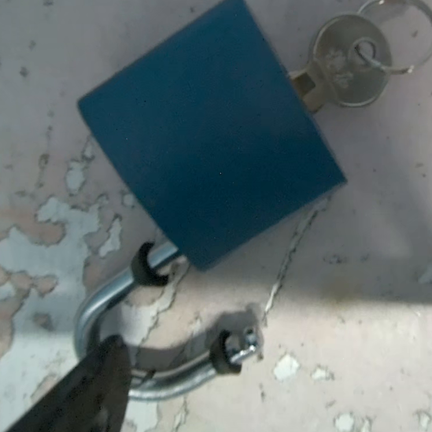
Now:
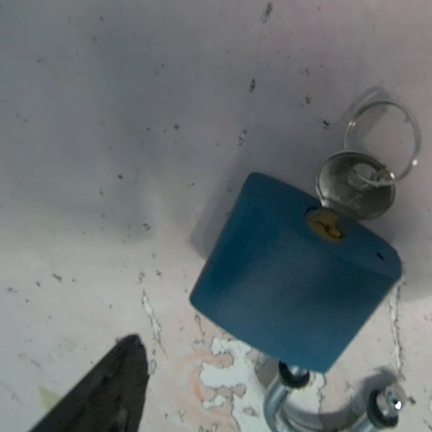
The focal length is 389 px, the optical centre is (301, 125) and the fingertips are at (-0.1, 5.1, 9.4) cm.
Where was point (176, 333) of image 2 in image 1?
out of view
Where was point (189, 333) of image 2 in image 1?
[19, 177]
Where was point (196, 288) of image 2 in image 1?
[98, 91]
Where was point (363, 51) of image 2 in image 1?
out of view
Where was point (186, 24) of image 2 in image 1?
out of view
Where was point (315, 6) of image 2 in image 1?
out of view
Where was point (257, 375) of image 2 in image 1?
[84, 270]
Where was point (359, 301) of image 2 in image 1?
[291, 194]
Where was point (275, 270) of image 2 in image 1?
[226, 109]
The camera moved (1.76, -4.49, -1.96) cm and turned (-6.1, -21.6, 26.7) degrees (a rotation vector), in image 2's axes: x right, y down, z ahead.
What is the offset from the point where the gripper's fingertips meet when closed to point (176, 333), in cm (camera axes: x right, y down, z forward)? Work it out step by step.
Same point in image 1: out of view, so can't triangulate
Depth ≈ 13.4 cm
Right of the camera ≈ -4.3 cm
Down from the camera ≈ 6.6 cm
From the fingertips = (right, down, depth) − fingertips = (-4.3, 6.6, 13.4) − (-0.1, 5.1, 9.4) = (-4.2, 1.5, 4.0) cm
Between the fingers? no
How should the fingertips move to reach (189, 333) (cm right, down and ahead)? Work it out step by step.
Same point in image 1: (19, 177)
Lens distortion: small, but non-square pixels can throw off triangulation
Depth ≈ 13.3 cm
Right of the camera ≈ -3.8 cm
Down from the camera ≈ 6.6 cm
From the fingertips = (right, down, depth) − fingertips = (-3.8, 6.6, 13.3) − (-0.1, 5.1, 9.4) = (-3.7, 1.5, 3.9) cm
Between the fingers? no
